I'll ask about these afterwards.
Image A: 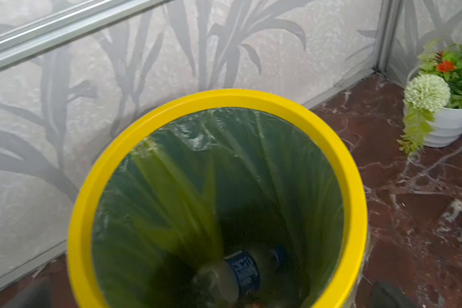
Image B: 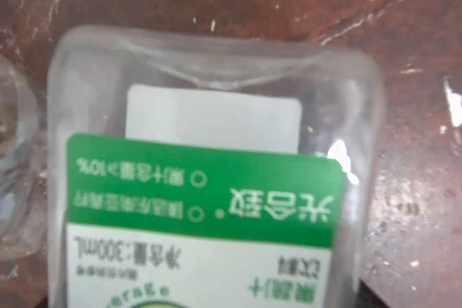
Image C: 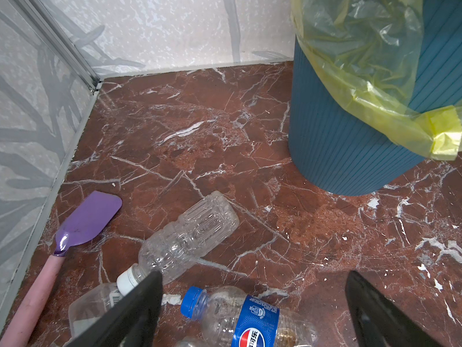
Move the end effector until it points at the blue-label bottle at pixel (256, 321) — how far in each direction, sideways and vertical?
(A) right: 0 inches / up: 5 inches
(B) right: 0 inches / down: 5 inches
B
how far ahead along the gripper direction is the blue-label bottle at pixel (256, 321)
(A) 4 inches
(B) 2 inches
B
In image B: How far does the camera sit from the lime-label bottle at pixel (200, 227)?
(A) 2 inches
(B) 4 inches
A
